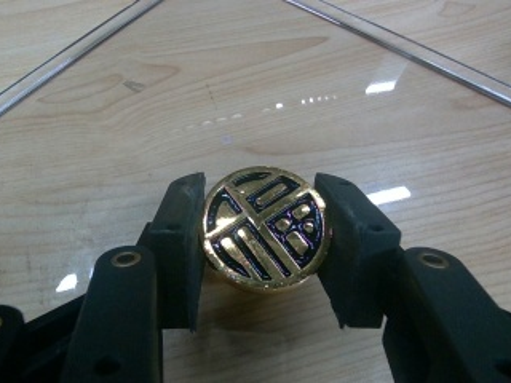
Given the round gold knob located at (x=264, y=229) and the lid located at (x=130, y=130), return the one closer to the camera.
The round gold knob
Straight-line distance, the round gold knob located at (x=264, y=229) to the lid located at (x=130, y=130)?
~89 millimetres
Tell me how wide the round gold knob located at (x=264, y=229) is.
~26 millimetres
